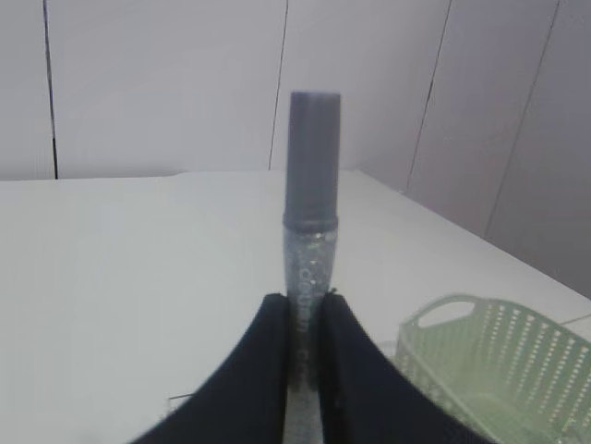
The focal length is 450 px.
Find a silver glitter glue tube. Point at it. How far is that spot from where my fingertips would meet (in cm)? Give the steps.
Where the fingertips would meet: pixel (304, 327), depth ≈ 12.0 cm
Silver glitter glue tube: pixel (310, 222), depth ≈ 11.0 cm
Forward = object depth - fingertip depth = 11.0 - 12.0 = -1.0 cm
Right of the fingertips ≈ 0.1 cm
Down from the fingertips ≈ -2.8 cm
Distance = sqrt(forward^2 + right^2 + down^2) = sqrt((-1.0)^2 + 0.1^2 + (-2.8)^2) = 3.0 cm
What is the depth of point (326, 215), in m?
0.111
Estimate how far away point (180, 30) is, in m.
0.796
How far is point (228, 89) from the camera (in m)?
0.868
